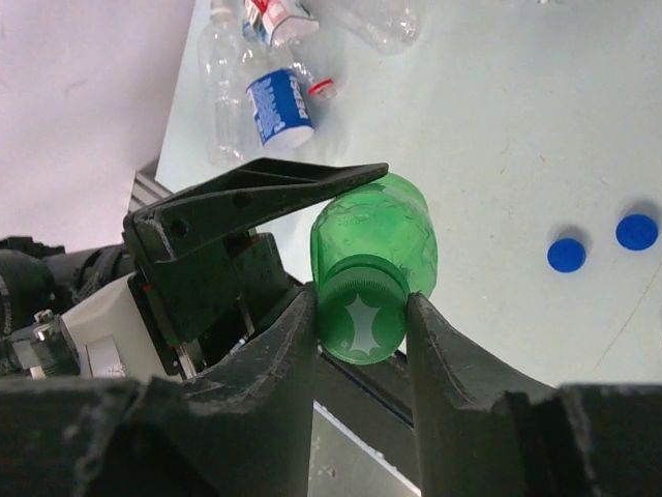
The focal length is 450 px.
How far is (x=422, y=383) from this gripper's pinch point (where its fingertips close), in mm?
48

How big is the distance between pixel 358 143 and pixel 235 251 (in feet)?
0.986

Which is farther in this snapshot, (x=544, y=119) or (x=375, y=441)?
(x=375, y=441)

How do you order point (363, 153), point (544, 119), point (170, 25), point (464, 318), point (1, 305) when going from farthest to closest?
point (170, 25) > point (363, 153) > point (464, 318) > point (544, 119) > point (1, 305)

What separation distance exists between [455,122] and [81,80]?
0.533 meters

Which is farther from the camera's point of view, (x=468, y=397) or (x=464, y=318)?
(x=464, y=318)

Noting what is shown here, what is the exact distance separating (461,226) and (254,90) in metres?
0.288

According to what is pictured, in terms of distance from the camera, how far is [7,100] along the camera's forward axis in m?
0.601

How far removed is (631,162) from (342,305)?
332mm

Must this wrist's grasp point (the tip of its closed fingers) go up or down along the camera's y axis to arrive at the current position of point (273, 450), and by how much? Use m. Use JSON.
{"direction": "down", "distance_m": 0.019}

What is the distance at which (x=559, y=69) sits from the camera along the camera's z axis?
37.4 cm

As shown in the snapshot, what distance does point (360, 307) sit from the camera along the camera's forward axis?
13.8 centimetres

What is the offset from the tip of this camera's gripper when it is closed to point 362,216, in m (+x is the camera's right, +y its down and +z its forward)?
(0.002, -0.031, 0.032)

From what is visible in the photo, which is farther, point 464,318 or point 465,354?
point 464,318

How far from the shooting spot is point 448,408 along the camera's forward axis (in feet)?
0.232

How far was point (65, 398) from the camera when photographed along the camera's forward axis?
0.118ft

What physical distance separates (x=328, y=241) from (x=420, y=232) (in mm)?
40

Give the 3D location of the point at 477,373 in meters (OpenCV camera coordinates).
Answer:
(0.027, 0.023, 0.080)

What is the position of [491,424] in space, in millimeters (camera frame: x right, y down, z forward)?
(17, 19, 46)

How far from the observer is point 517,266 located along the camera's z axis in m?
0.407

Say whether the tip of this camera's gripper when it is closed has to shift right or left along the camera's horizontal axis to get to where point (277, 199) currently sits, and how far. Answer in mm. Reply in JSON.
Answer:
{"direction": "left", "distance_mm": 35}

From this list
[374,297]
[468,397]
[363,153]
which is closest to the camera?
[468,397]

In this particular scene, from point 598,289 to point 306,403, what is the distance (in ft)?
1.121

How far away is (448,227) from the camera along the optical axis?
1.466 ft

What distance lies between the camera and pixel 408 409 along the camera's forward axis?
0.484 metres

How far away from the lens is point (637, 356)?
35.1cm

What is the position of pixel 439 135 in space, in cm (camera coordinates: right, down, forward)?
(11.0, -11.5, 44.7)
